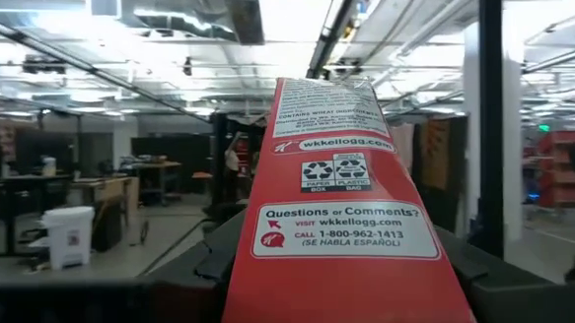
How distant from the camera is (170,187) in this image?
5.466 metres

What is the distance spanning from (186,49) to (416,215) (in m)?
4.943

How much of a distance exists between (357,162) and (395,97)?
543.1cm

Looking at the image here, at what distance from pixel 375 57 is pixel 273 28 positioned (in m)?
1.844

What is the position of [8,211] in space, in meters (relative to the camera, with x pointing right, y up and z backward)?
(-2.917, -0.520, -3.362)

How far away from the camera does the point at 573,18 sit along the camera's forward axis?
3.382 meters

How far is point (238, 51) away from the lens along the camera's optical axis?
448.1 centimetres

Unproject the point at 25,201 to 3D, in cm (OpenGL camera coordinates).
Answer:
(-297.2, -45.2, -363.9)

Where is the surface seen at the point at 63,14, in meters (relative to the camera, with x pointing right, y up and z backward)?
(-2.368, 1.560, -3.368)

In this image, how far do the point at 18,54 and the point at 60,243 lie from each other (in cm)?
292.8

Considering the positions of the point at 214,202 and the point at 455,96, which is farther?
the point at 455,96

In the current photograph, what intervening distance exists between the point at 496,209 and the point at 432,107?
15.418 ft

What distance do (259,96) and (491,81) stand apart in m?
4.821

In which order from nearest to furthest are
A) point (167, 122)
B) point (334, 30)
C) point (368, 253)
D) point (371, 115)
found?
point (368, 253) < point (371, 115) < point (334, 30) < point (167, 122)

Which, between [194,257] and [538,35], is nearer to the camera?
[194,257]

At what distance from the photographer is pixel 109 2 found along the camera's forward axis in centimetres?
320.1

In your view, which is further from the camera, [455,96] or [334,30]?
[455,96]

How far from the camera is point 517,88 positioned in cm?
360.2

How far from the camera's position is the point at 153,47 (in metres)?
4.440

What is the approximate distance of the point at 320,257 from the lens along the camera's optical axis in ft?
0.216

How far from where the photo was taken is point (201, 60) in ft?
16.048

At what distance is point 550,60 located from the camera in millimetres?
4045

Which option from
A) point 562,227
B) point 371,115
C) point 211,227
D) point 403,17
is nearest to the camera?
point 371,115
